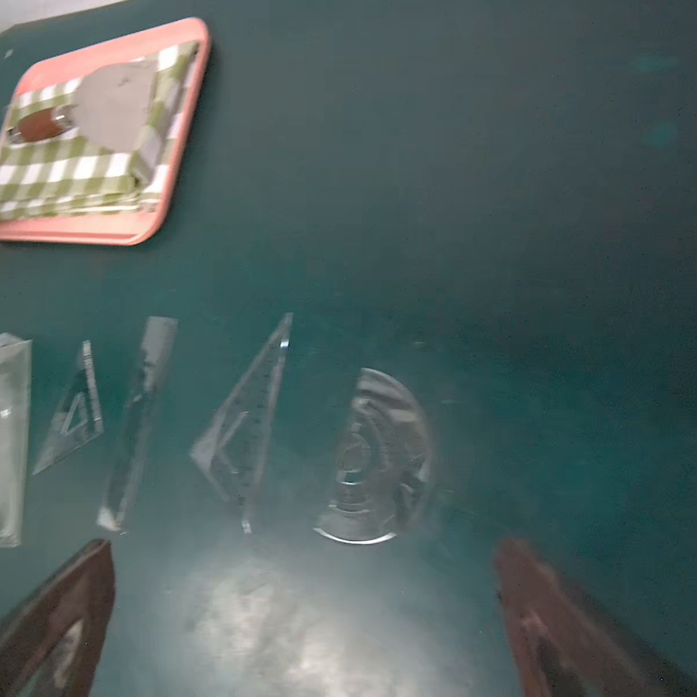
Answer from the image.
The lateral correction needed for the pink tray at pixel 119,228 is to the left.
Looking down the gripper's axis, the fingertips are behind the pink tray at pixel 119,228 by 12.7 in.
